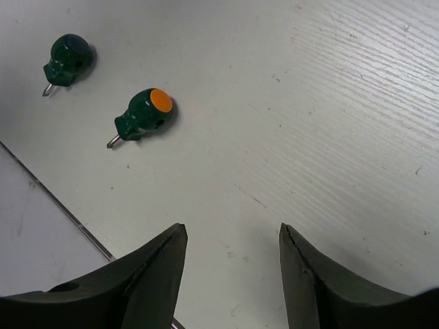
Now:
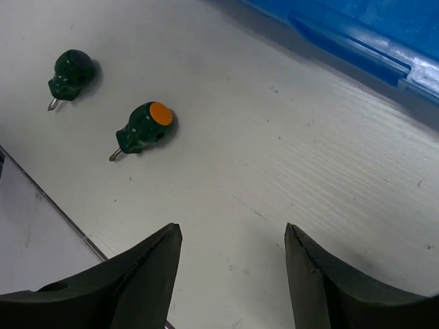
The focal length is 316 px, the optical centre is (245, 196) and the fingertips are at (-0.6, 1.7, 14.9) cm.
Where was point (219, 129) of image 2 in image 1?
[220, 117]
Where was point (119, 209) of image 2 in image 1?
[116, 196]
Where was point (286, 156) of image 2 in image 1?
[287, 144]
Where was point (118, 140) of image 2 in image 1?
[116, 126]
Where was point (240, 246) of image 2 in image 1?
[239, 233]
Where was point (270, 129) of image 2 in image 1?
[271, 117]
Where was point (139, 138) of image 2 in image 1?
[139, 125]
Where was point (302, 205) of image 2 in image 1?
[302, 193]
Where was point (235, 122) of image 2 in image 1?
[236, 110]
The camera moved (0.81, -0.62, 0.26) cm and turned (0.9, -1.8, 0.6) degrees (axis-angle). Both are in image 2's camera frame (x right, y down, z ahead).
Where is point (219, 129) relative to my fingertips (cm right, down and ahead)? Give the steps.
Same point in image 1: (220, 117)
Lens distortion: small
Corrected for the turn = (220, 117) rotated by (-0.9, 1.8, -0.6) degrees = (229, 123)
Parallax in x = 229 - 219 = 10 px
Pixels from centre = 229 - 245 = -16 px
Depth = (focal length · move right - pixels from centre · move ahead) / parallax = (316 · 0.81 - (-16) · 0.26) / 10 = (255.96 - (-4.16)) / 10 = 260.12 / 10 = 26.0 cm
Right of the camera = (x - centre x) · depth / focal length = (219 - 245) · 26.0 / 316 = -2.1 cm
Down from the camera = (y - centre y) · depth / focal length = (129 - 196) · 26.0 / 316 = -5.5 cm
From the fingertips = (right, down, depth) - fingertips = (-2.1, -5.5, 26.0) - (-0.6, 1.7, 14.9) = (-1.5, -7.2, 11.1) cm
Is that point where the fingertips would close? no
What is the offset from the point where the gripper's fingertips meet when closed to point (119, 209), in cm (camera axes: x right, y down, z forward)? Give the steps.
Same point in image 1: (116, 196)
Lens distortion: small
Corrected for the turn = (116, 196) rotated by (-0.9, 1.8, -0.6) degrees = (127, 202)
Parallax in x = 127 - 119 = 8 px, too small to triangulate
Depth by eye ≈ 33.9 cm
Right of the camera ≈ -13.7 cm
Down from the camera ≈ 1.3 cm
From the fingertips = (right, down, depth) - fingertips = (-13.7, 1.3, 33.9) - (-0.6, 1.7, 14.9) = (-13.1, -0.4, 19.0) cm
Is that point where the fingertips would close? no
